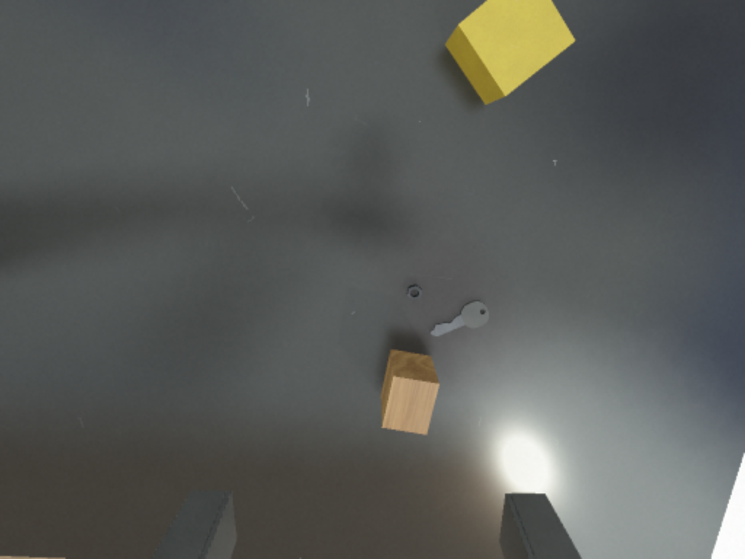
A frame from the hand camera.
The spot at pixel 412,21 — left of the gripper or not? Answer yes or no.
no

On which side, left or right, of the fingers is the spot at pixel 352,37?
left

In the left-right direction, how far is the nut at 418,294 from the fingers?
right by 3.4 cm

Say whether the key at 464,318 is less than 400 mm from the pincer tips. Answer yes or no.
yes

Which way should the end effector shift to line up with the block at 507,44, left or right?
right

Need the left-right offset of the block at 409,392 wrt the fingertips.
right by 2.6 cm

